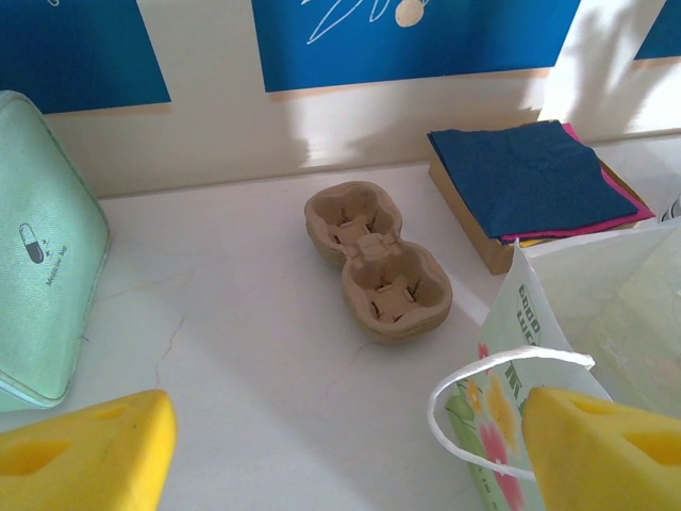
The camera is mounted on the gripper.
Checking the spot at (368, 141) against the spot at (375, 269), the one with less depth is the spot at (375, 269).
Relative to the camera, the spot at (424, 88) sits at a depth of 0.597m.
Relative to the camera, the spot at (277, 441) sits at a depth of 0.404m.
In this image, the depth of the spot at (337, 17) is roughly 0.503m.
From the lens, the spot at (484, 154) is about 0.567m away.
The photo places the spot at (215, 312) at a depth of 0.496m.
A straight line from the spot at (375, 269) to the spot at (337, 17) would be 0.309m long.
